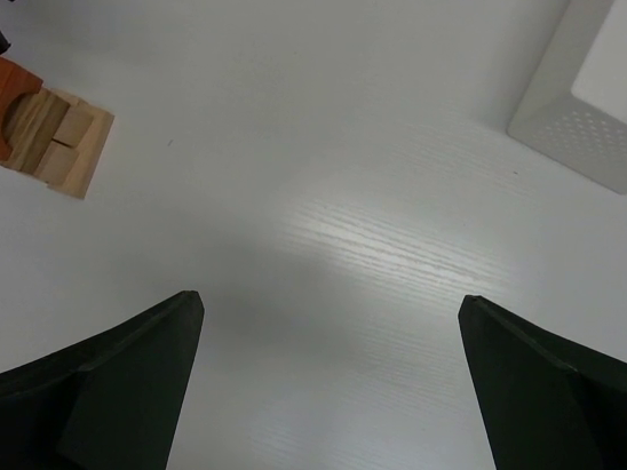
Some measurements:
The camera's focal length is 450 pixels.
**The spot at pixel (48, 379) closer than the white perforated box @ (619, 68)?**
Yes

**The spot at pixel (114, 73) closer than the tower @ (50, 137)?**
No

**depth from camera for the spot at pixel (42, 283)
Answer in inches.**
It's roughly 14.9 inches from the lens.

**How far does the camera sit from the spot at pixel (214, 365)? Answer in inches.**
Maybe 14.7 inches.

**Can you tell how far the spot at pixel (112, 120) is from the camera? Answer in inches.**
That's 15.0 inches.

